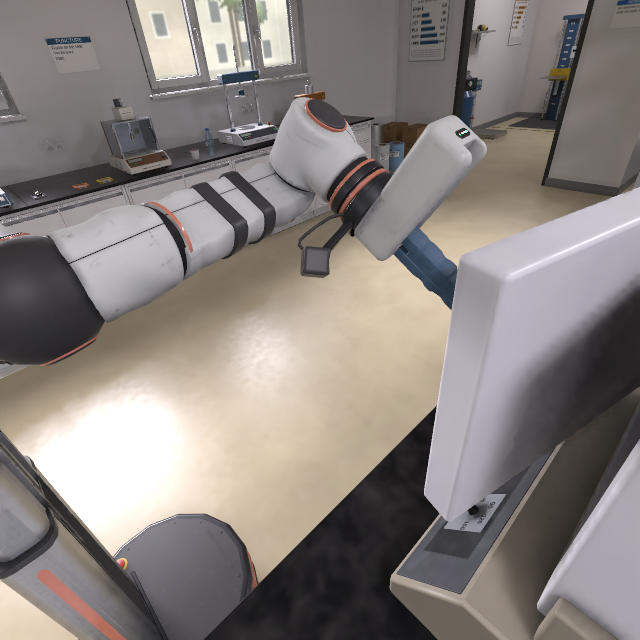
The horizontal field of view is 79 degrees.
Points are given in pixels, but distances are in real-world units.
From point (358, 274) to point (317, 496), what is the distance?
1.893m

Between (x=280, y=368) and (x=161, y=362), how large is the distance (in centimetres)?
76.4

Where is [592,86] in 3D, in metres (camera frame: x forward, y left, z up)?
(3.789, -2.682, 2.298)

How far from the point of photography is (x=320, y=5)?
4.048 meters

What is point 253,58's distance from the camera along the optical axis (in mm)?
3867

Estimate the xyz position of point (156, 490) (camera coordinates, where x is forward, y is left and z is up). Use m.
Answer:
(1.687, 0.717, -0.747)

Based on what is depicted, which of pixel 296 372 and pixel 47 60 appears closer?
pixel 296 372

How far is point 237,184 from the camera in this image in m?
0.354

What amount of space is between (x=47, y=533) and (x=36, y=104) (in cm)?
330.1

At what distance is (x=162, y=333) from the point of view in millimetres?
2646

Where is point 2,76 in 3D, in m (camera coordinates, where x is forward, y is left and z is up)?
(2.641, 2.178, 1.670)

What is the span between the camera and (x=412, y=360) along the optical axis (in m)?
2.242

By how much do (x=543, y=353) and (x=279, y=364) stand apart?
2.005 meters

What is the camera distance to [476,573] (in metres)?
0.445

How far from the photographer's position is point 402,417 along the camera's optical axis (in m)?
1.912

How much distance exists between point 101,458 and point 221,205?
76.80 inches

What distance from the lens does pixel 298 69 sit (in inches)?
166.36

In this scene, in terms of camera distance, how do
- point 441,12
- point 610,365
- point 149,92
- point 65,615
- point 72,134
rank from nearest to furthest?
point 610,365 < point 65,615 < point 72,134 < point 149,92 < point 441,12

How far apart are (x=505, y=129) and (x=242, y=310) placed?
6.815m

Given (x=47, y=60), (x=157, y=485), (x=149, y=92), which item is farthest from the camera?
(x=149, y=92)

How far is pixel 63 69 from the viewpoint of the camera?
2.837m

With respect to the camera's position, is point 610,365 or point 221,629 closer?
point 610,365

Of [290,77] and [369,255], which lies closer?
[369,255]
